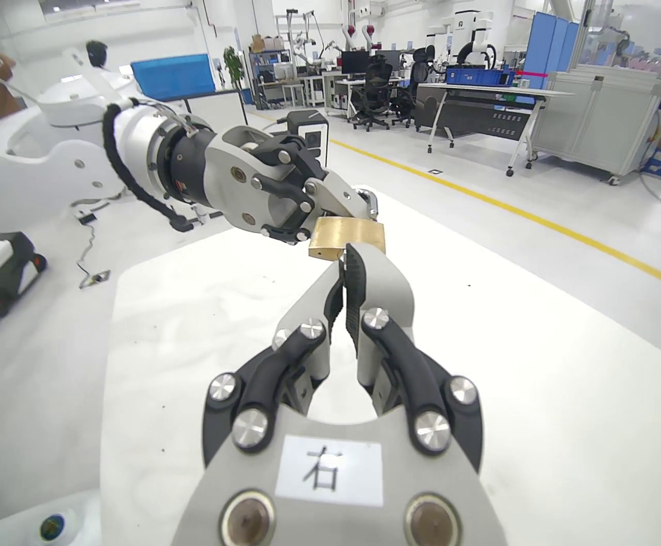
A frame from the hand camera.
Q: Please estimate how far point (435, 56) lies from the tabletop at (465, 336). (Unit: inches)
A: Somewhere around 201.5 in.
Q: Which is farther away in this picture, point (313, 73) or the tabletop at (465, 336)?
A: My answer is point (313, 73).
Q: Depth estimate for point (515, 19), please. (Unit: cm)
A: It's roughly 452.3 cm from the lens.
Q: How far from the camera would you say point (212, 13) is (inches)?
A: Around 178.6 in.
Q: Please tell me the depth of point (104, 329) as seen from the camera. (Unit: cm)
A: Roughly 128.4 cm from the viewpoint.
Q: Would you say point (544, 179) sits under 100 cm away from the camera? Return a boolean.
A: False
